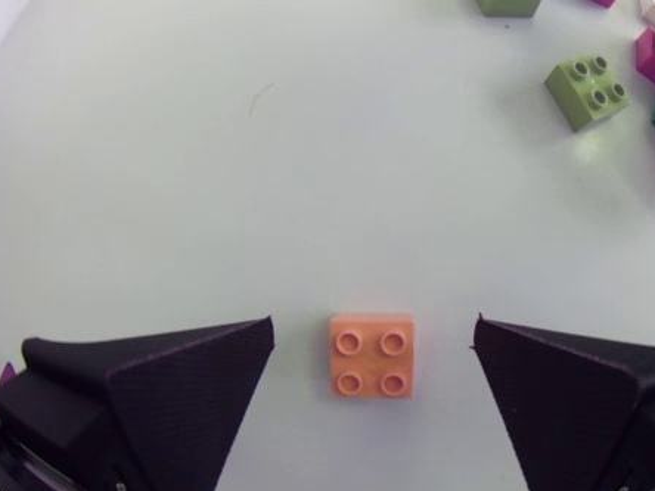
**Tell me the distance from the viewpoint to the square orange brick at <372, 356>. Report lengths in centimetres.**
11.8 centimetres.

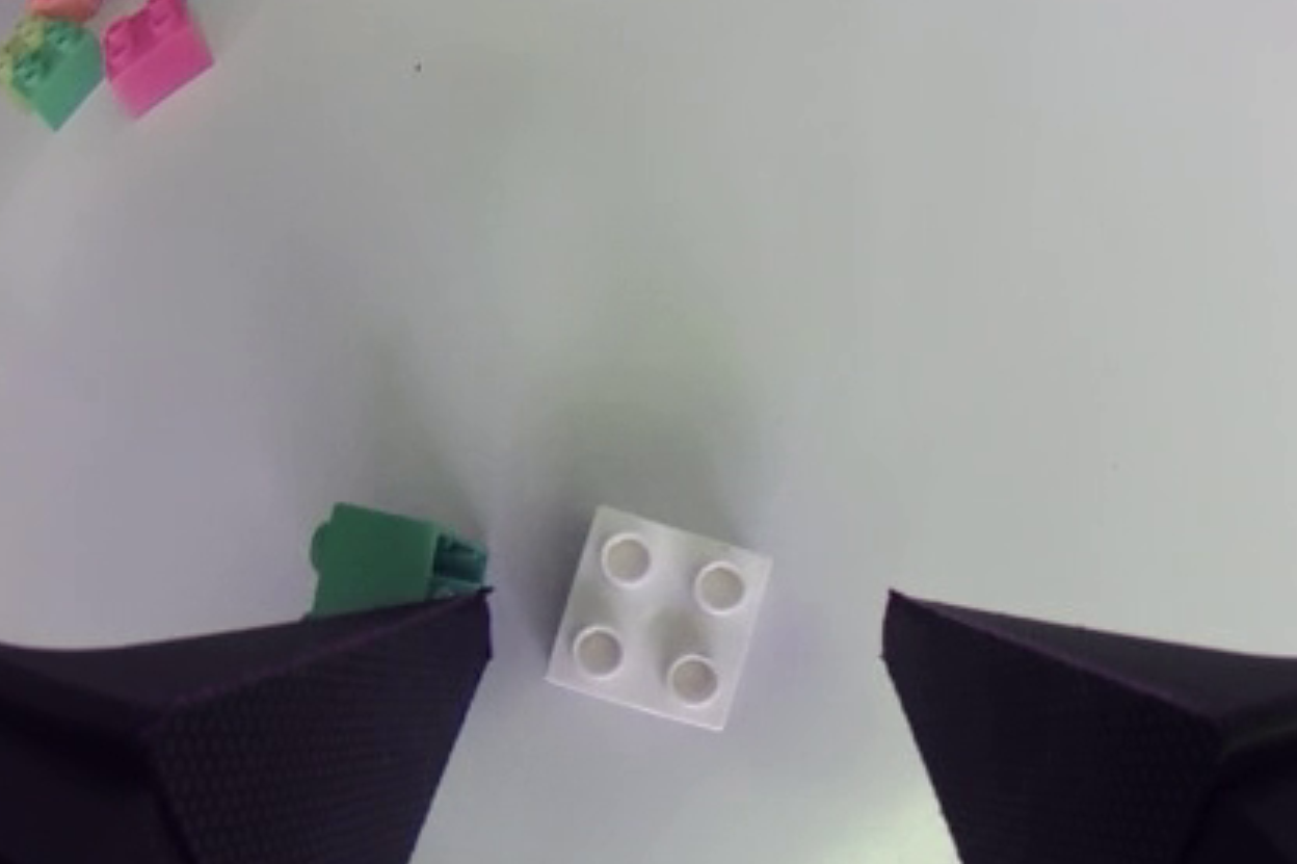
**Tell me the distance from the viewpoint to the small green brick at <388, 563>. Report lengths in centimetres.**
10.1 centimetres.

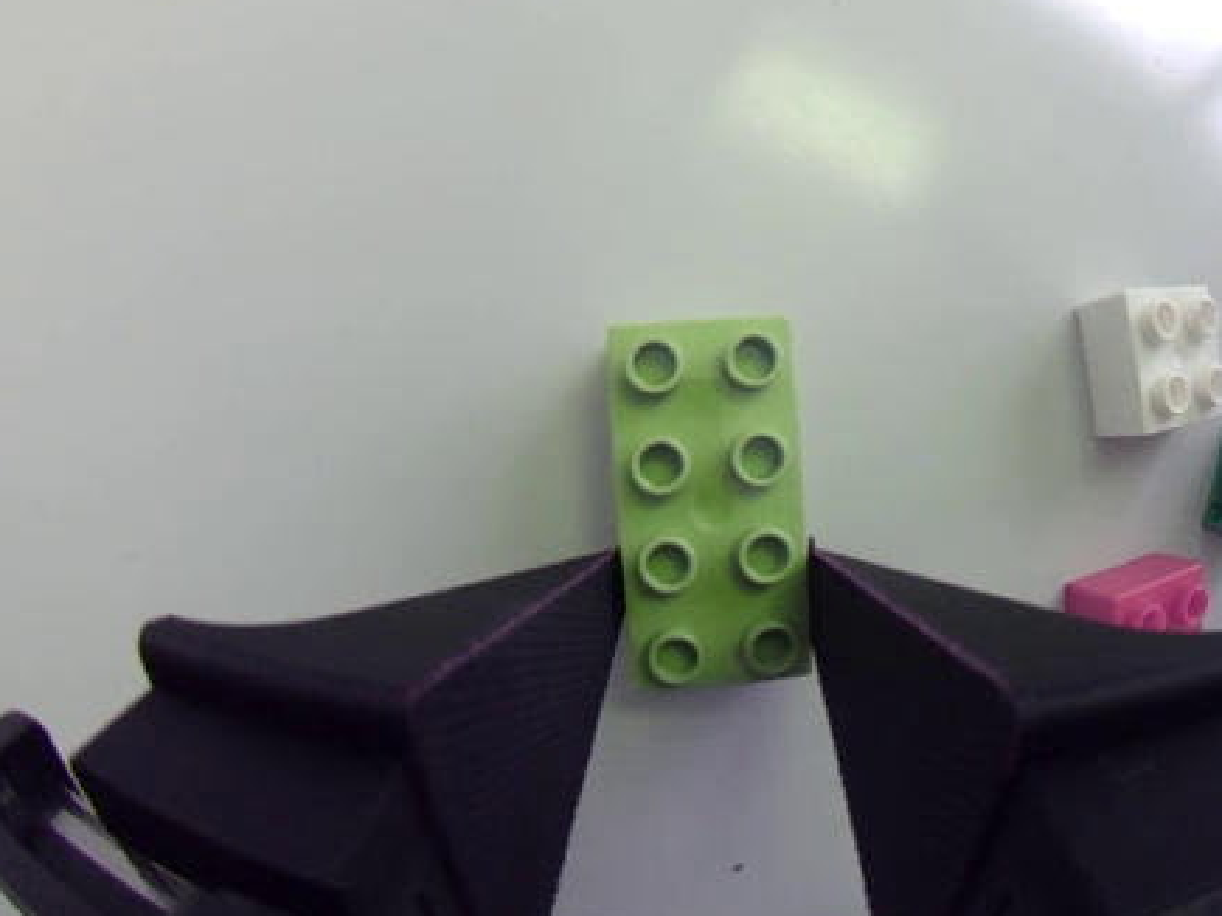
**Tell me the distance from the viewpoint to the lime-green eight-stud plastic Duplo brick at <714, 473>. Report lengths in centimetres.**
10.4 centimetres.

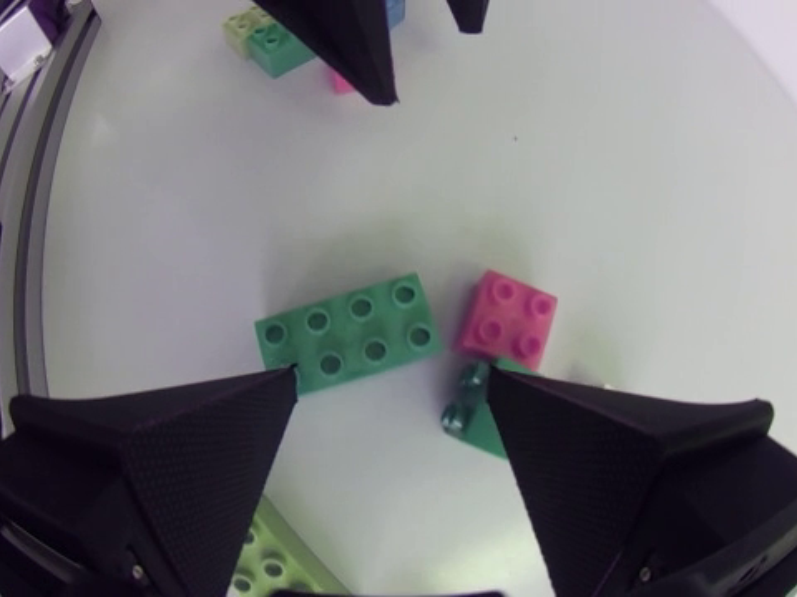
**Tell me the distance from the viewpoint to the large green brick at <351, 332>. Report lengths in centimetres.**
12.9 centimetres.

